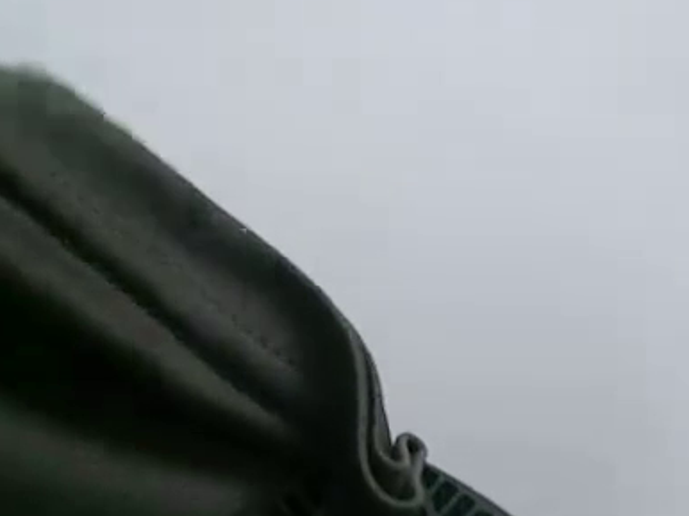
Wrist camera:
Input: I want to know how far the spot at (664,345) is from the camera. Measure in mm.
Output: 360 millimetres
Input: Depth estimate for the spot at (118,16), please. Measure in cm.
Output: 38 centimetres
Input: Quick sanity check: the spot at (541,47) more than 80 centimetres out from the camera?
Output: no
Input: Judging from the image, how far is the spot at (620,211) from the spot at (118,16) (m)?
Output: 0.24 metres
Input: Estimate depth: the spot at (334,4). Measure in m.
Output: 0.37 metres
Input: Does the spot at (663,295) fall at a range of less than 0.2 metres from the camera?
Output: no
